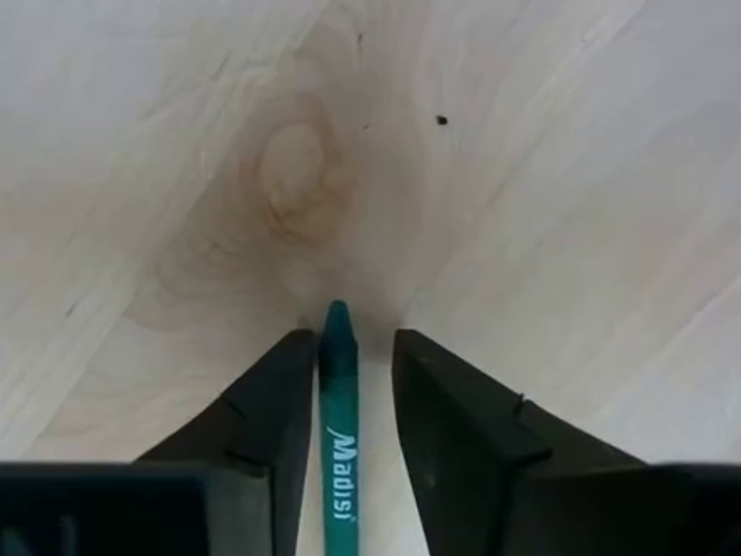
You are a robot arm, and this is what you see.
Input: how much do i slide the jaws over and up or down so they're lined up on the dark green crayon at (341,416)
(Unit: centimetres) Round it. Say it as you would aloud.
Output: left zero centimetres, down one centimetre
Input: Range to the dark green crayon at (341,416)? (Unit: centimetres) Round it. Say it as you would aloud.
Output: eleven centimetres
